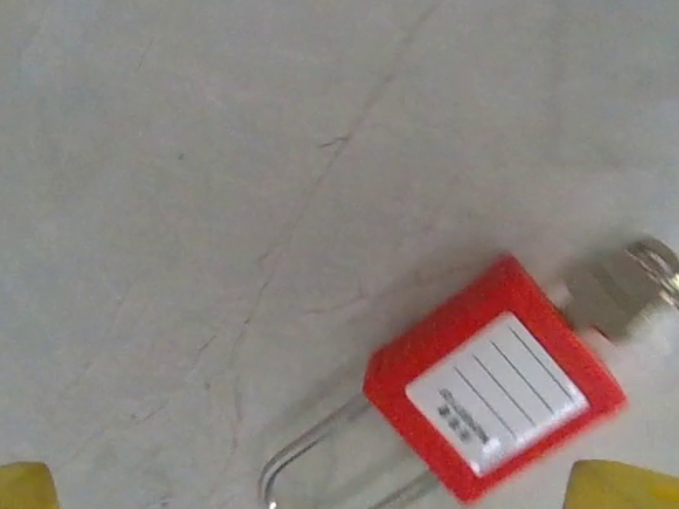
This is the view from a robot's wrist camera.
Of the padlock at 494,379 and the point at 351,395, which one is farther from the camera? Use a full sentence. Seen from the camera, of the point at 351,395 and the padlock at 494,379 the further one is the point at 351,395.
How far away does the key at 635,291 sit from the point where this was shot? Use a full sentence. From the viewpoint of this photo, the key at 635,291 is 14.5 centimeters away.
Distance of the point at 592,187 from the lens? Tell me briefly. The camera depth at the point at 592,187 is 15.2 centimeters.
depth from camera for the point at 256,232
Use a full sentence. The point at 256,232 has a depth from the camera of 16.4 centimeters.
